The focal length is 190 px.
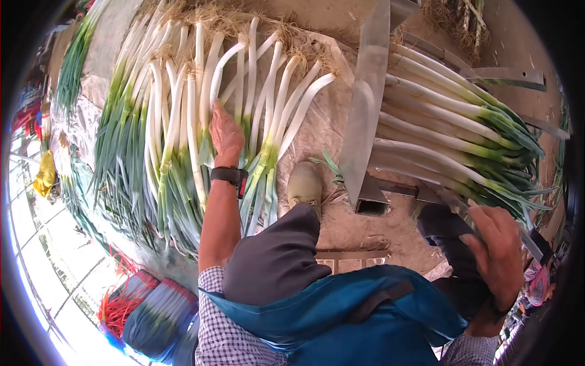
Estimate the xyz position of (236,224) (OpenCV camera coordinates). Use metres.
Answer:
(-0.103, 0.078, 0.332)

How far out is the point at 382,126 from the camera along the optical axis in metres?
0.270

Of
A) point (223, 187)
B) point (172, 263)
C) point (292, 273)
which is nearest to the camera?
point (292, 273)

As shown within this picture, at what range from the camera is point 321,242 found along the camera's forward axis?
2.210 feet

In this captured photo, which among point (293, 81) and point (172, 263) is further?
point (172, 263)

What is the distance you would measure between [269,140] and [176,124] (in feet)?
0.859

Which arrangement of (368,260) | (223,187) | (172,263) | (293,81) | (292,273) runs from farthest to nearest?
(172,263) → (368,260) → (293,81) → (223,187) → (292,273)

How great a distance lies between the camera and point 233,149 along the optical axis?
37.9 centimetres

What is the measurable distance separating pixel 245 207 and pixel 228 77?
1.283 ft

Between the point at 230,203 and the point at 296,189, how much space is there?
25.4 centimetres

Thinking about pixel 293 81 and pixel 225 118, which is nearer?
pixel 225 118

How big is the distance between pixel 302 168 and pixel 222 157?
0.239 m

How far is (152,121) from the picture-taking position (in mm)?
401

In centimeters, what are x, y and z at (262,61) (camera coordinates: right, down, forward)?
(-8.4, -34.6, 45.2)

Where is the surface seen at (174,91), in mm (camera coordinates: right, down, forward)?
(-310, -238, 381)

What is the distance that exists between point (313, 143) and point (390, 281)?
0.411m

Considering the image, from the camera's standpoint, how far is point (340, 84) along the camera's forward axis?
470 millimetres

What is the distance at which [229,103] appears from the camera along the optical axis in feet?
1.647

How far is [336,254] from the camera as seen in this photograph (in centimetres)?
66.3

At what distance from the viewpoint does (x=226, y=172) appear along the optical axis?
1.143 feet

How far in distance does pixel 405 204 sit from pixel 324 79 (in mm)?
495

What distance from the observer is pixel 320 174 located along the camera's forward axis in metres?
0.557
